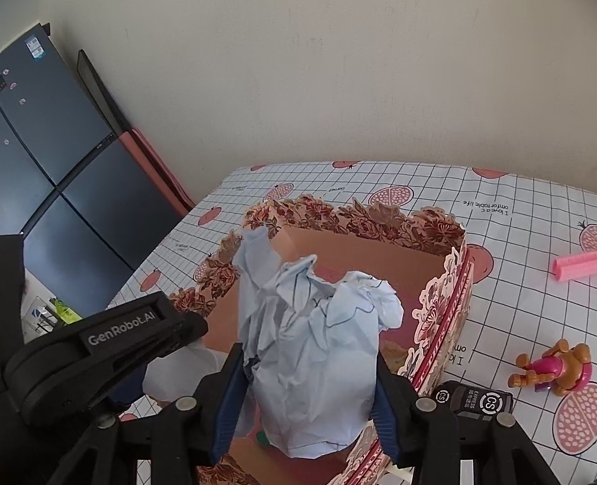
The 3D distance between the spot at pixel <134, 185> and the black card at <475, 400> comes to 160.9 centimetres.
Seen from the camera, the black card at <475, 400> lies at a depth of 15.6 centimetres.
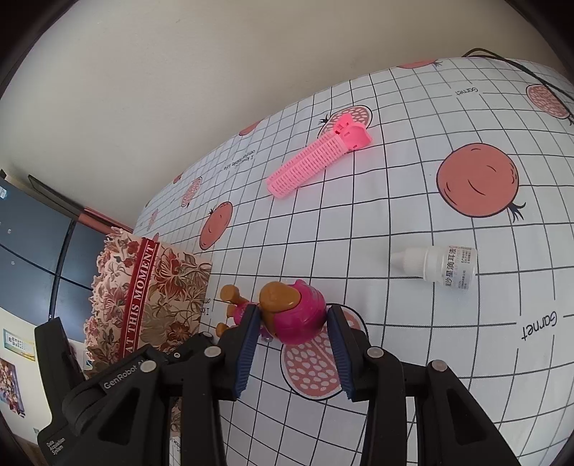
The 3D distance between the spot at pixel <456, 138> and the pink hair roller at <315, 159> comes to 12.6 centimetres.
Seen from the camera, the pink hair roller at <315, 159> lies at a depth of 18.0 centimetres.
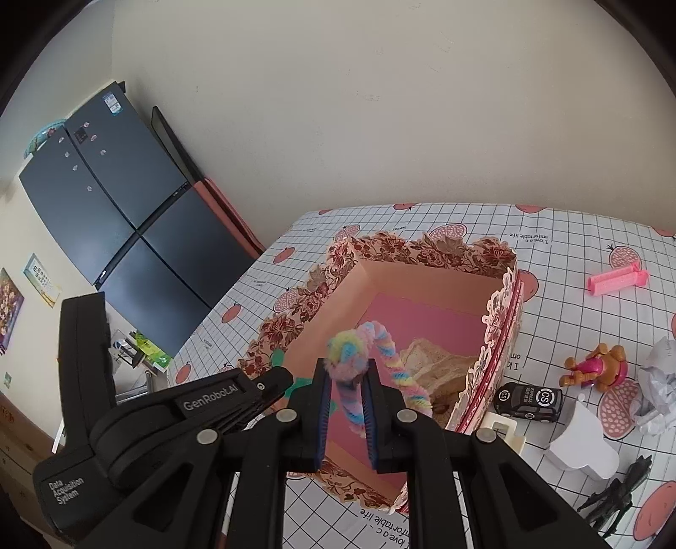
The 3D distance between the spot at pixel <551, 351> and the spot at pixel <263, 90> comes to 91.4 centimetres.
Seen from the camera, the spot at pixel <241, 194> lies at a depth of 125.4 centimetres.
